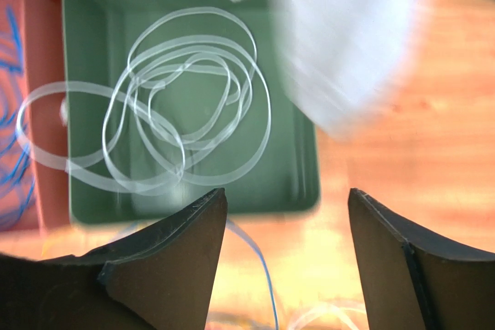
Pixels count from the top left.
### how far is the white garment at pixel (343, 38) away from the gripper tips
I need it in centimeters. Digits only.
20.9

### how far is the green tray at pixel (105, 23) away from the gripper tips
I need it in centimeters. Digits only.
25.0

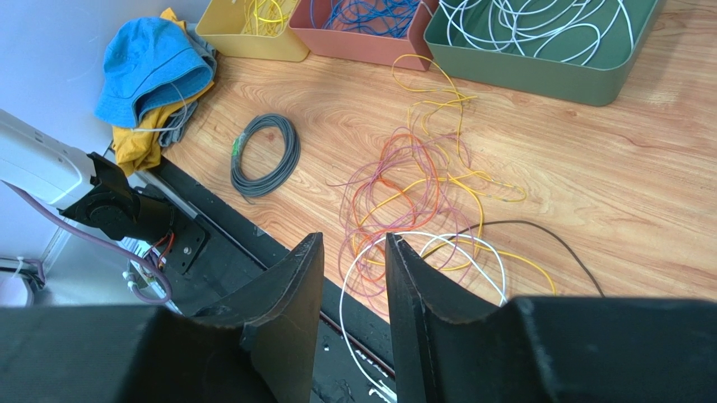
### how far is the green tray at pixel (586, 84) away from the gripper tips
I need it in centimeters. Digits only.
27.5

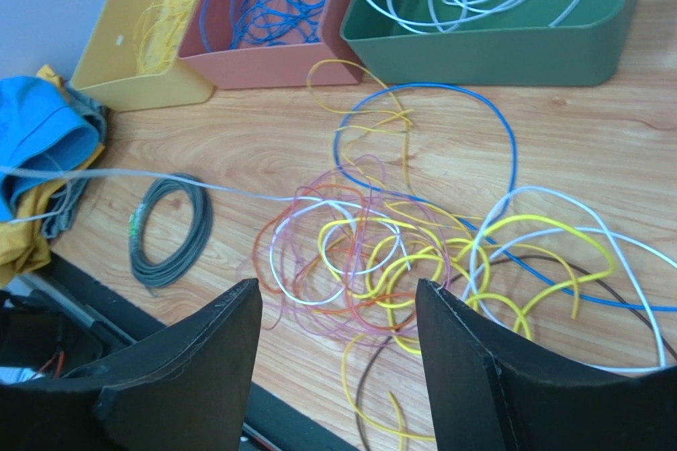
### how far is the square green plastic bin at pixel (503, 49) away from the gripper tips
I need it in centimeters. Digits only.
20.7

